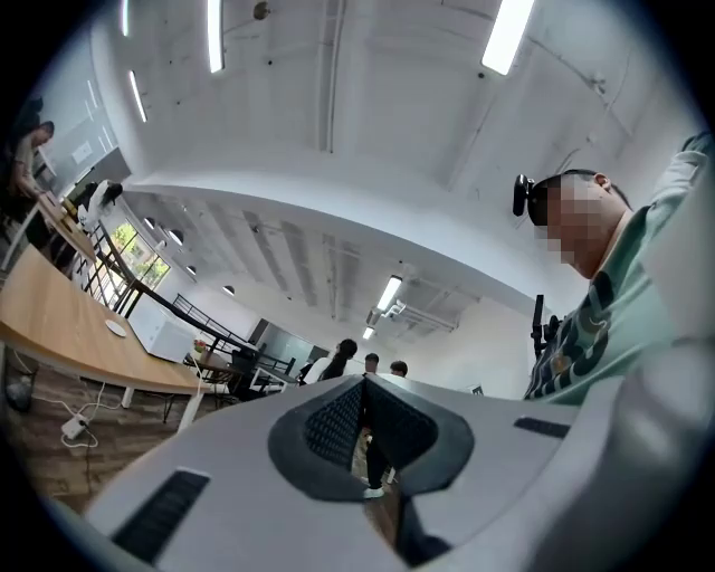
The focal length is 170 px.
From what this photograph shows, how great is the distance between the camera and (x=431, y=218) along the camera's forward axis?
131.6 centimetres

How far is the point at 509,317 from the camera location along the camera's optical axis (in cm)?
171.4

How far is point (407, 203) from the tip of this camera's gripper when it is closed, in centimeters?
155.8

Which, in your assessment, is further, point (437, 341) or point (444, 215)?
point (437, 341)

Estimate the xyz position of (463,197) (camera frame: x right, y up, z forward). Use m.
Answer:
(1.143, 1.009, 1.573)

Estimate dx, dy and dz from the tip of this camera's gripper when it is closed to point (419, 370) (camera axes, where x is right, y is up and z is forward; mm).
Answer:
(1403, -1930, 3556)

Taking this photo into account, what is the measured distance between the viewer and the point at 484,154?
1151 millimetres

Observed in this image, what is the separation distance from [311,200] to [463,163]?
1.523 m

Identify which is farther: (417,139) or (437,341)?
(437,341)

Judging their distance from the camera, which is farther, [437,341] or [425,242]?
[437,341]

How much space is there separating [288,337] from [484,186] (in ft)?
24.733

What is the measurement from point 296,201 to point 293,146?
5.218 feet

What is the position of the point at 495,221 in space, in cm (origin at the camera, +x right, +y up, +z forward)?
(144.1, 70.4, 144.6)

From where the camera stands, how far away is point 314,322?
6.637 meters

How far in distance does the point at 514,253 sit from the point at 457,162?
1085mm

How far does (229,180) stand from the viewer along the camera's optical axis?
1429 mm

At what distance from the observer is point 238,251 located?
5.299 meters

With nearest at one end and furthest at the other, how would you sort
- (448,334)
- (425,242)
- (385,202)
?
(425,242)
(385,202)
(448,334)

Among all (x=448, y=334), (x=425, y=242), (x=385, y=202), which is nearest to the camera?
(x=425, y=242)

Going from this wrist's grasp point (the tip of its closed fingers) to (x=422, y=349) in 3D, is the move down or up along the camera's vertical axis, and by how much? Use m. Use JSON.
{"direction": "down", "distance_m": 1.552}

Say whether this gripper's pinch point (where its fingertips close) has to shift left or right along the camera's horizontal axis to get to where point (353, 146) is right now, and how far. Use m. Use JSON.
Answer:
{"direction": "left", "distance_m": 0.092}

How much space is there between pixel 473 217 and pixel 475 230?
213mm

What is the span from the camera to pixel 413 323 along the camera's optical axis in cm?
422.7

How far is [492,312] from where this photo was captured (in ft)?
6.957

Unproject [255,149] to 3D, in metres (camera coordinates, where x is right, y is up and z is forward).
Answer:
(-1.709, 2.258, 2.009)

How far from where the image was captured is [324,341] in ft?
20.920

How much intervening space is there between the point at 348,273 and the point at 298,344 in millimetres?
4385
